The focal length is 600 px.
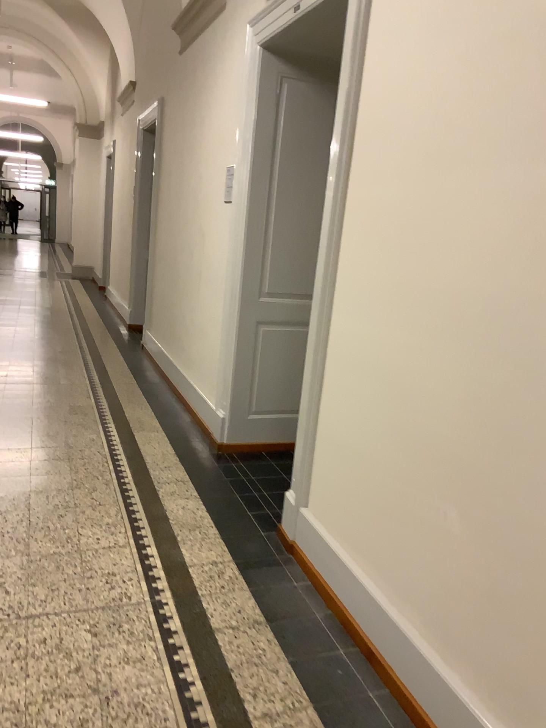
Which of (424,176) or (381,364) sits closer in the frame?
(424,176)

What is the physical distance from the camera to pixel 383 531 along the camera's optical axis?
6.78 feet

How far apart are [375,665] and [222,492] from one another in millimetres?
1368

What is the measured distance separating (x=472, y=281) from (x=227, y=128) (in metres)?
2.83

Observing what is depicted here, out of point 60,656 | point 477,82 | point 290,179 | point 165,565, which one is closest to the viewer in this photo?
point 477,82

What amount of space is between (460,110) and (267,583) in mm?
1836

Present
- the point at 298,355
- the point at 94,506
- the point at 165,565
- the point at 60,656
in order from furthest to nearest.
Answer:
the point at 298,355 > the point at 94,506 > the point at 165,565 > the point at 60,656

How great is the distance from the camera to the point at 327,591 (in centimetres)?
235

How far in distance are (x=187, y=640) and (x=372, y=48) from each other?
7.12 ft

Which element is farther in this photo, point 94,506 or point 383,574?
point 94,506

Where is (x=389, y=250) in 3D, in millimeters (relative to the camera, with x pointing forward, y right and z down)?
(2082, 406, -365)

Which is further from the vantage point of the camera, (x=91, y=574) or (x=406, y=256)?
(x=91, y=574)

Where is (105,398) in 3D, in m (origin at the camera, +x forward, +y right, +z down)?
(4.62, -1.28, 0.32)

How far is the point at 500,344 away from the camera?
155 centimetres

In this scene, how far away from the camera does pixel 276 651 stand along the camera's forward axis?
6.61ft

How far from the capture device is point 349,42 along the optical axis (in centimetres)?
240

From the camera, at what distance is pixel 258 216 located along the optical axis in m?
3.48

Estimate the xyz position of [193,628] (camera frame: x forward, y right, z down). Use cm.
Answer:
(208, -27, 94)

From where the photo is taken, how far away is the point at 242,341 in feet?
11.7

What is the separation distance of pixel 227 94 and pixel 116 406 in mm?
2311

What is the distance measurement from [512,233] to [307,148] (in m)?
2.18

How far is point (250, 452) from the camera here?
12.4 feet

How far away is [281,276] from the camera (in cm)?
363
